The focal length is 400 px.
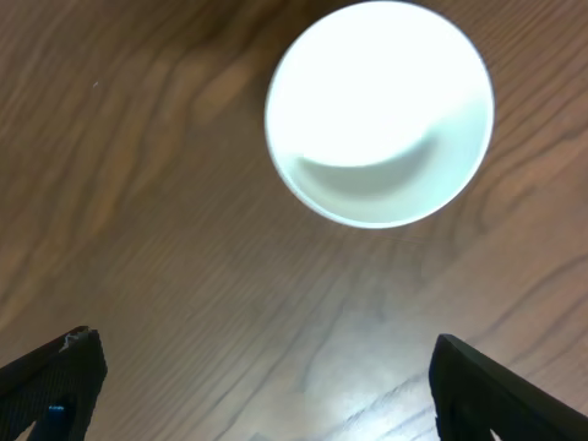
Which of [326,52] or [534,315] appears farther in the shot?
[534,315]

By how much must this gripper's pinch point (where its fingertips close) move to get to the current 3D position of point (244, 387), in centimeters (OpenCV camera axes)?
(-2.7, 8.3, 18.2)

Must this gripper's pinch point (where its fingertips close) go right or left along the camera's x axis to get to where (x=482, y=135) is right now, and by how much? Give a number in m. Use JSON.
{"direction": "right", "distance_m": 0.107}

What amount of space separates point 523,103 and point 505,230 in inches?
3.20

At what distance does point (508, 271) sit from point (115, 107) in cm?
28.2

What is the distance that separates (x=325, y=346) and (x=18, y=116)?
0.862ft

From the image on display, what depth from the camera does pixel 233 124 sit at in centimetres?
25.9

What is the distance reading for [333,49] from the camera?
240 mm

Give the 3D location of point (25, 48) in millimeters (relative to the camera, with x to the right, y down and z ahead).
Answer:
(-182, -117, 252)

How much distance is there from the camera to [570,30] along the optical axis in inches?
10.15

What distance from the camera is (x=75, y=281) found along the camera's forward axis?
267 millimetres

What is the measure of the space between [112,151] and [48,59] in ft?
0.247

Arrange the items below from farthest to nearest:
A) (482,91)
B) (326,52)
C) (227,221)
1. (227,221)
2. (326,52)
3. (482,91)

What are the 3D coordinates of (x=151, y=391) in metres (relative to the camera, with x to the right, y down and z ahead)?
(-0.102, 0.122, 0.276)

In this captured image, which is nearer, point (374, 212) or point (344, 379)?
point (374, 212)

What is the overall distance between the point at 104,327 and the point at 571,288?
31.6cm

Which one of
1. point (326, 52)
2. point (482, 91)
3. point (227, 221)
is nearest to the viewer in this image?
point (482, 91)

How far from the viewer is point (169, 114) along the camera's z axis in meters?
0.258

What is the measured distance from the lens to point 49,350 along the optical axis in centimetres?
7.3

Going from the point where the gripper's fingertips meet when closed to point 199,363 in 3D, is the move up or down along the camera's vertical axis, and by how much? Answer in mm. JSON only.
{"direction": "down", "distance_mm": 66}

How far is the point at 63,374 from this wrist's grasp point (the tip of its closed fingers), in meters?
0.043

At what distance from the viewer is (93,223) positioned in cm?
26.4

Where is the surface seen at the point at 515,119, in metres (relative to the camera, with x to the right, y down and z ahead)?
(0.139, -0.064, 0.262)

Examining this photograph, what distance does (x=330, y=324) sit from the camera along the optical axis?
27.3cm

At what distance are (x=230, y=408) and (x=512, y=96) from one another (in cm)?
28.0

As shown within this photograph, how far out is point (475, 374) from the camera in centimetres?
7.8

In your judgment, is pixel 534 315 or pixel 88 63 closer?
pixel 88 63
